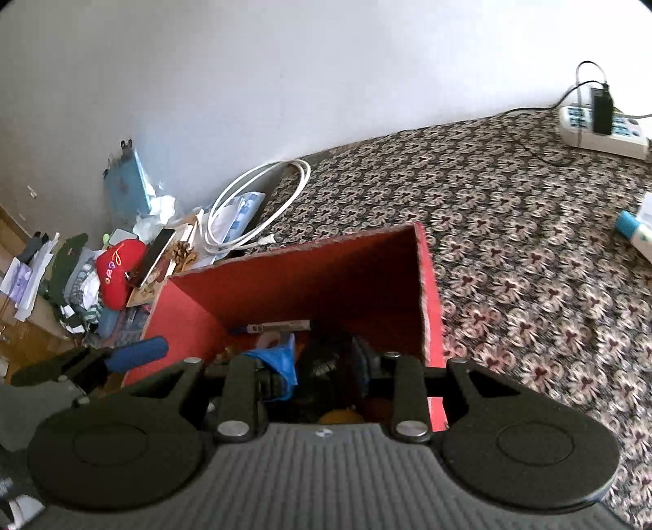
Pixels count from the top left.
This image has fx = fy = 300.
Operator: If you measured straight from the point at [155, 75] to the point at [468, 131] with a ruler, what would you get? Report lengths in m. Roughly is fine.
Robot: 0.70
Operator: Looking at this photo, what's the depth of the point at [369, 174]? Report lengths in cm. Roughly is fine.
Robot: 51
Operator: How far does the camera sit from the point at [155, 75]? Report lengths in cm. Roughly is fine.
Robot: 53
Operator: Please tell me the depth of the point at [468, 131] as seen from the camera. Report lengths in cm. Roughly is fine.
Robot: 47
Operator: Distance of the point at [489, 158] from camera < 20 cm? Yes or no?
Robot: no
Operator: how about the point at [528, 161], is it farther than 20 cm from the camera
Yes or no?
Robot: yes
